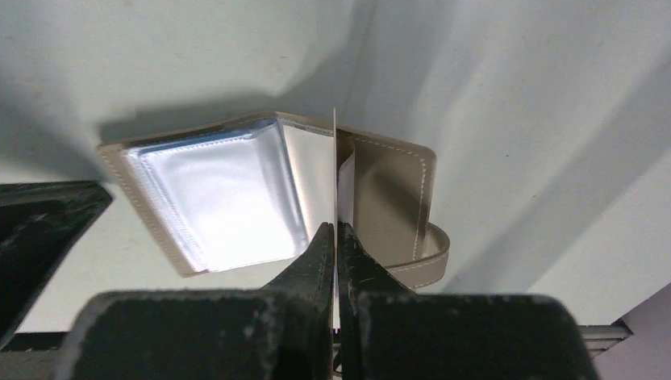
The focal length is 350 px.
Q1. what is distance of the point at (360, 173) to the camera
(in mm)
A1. 159 mm

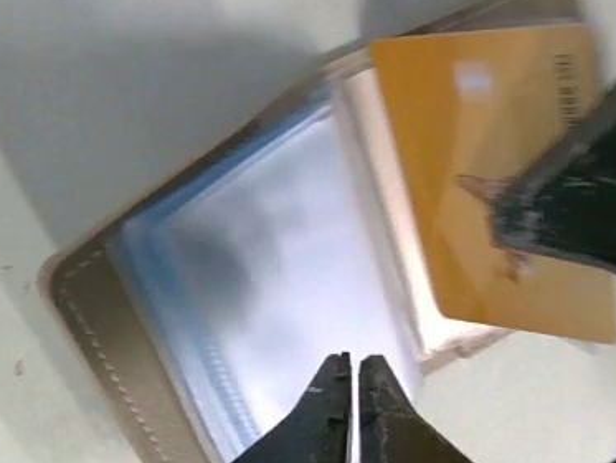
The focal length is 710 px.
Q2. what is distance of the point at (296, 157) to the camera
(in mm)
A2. 172 mm

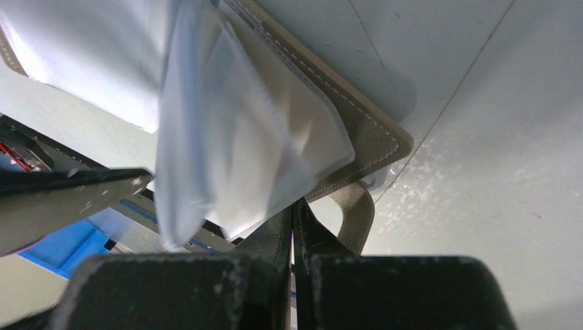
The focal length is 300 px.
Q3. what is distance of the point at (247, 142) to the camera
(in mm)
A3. 106 mm

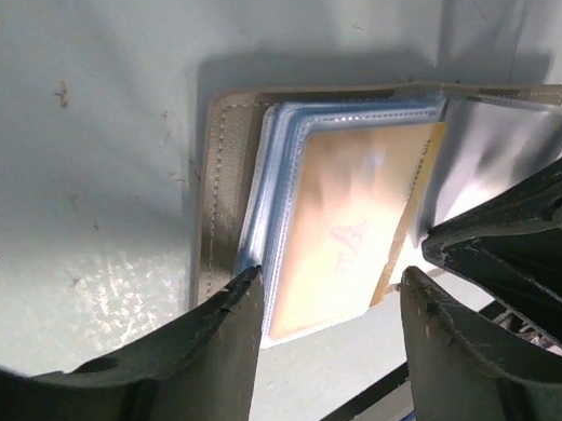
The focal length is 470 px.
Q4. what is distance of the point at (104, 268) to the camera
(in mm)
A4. 130 mm

